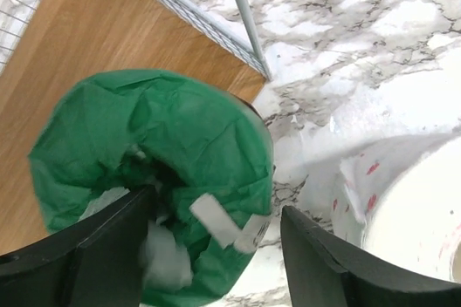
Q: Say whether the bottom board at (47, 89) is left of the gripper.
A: Yes.
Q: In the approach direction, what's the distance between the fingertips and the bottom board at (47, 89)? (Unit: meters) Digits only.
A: 0.153
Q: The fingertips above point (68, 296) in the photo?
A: Yes.
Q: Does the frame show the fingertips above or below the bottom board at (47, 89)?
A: Below.
